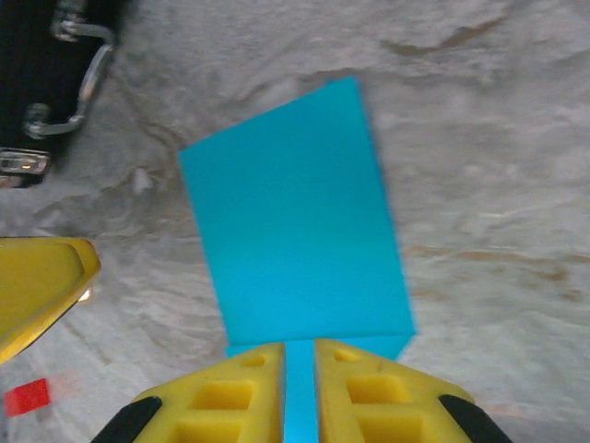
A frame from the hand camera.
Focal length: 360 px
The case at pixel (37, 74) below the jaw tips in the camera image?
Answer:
no
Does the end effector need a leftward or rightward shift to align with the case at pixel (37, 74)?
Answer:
left
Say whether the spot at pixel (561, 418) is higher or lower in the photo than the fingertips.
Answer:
lower
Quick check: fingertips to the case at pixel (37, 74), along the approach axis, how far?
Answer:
8.2 inches
